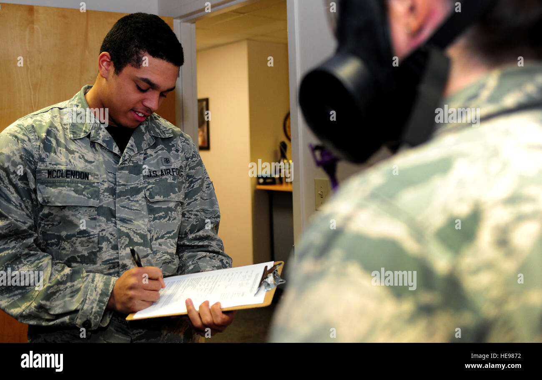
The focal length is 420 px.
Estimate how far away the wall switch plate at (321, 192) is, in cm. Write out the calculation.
Endpoints: (317, 178), (318, 209)
True size ≈ 10.8 cm
Apparent size = √((318 - 317)² + (209 - 178)²) = 31 px
Distance from the camera = focal length · true size / apparent size = 420 · 10.8 / 31 = 146.3 cm
